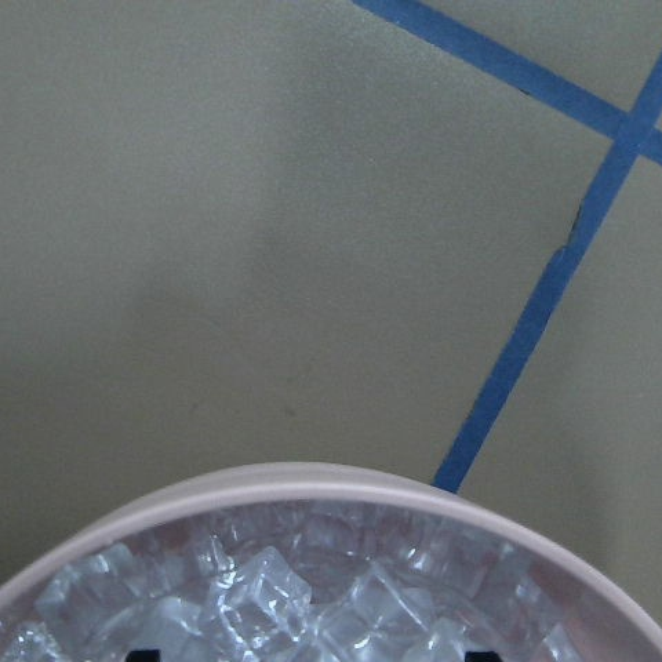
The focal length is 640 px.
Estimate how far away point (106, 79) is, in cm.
21.3
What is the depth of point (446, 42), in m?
0.21
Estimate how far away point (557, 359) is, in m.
0.23
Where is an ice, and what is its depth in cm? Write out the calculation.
Location: (255, 610)
Endpoints: (212, 638), (304, 582)
Size in pixels = sqrt((304 - 212)^2 + (638 - 582)^2) = 108 px
Physical size ≈ 3.1 cm
Distance from the camera = focal length * physical size / size in pixels = 640 * 3.1 / 108 = 18.4 cm
